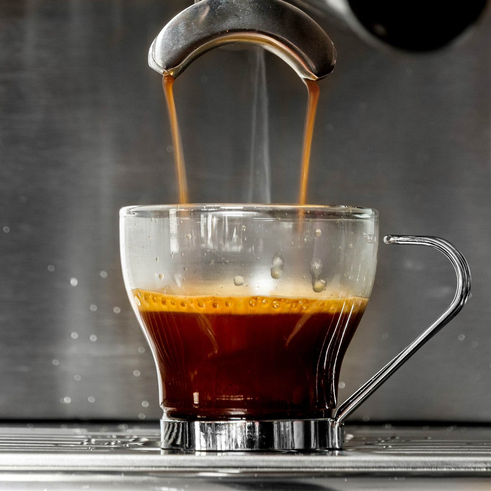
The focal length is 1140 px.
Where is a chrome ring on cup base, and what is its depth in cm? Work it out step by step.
Pixel: (251, 435)
Edge pixels: (161, 435), (341, 435)
Apparent size = 341 - 161 = 180 px
Actual size ≈ 4.6 cm
Distance = focal length · actual size / apparent size = 1140 · 4.6 / 180 = 29.1 cm
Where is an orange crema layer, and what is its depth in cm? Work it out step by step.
Pixel: (243, 304)
Edge pixels: (133, 300), (365, 306)
Apparent size = √((365 - 133)² + (306 - 300)²) = 232 px
Actual size ≈ 5.9 cm
Distance = focal length · actual size / apparent size = 1140 · 5.9 / 232 = 29.0 cm
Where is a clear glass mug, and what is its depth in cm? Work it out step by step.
Pixel: (257, 317)
Edge pixels: (139, 322), (463, 303)
Apparent size = √((463 - 139)² + (322 - 303)²) = 325 px
Actual size ≈ 8.3 cm
Distance = focal length · actual size / apparent size = 1140 · 8.3 / 325 = 29.1 cm
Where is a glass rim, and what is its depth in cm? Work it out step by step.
Pixel: (256, 208)
Edge pixels: (121, 208), (376, 210)
Apparent size = √((376 - 121)² + (210 - 208)²) = 255 px
Actual size ≈ 6.5 cm
Distance = focal length · actual size / apparent size = 1140 · 6.5 / 255 = 29.1 cm
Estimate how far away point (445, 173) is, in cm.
36.5
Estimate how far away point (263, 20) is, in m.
0.304
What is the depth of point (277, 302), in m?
0.287
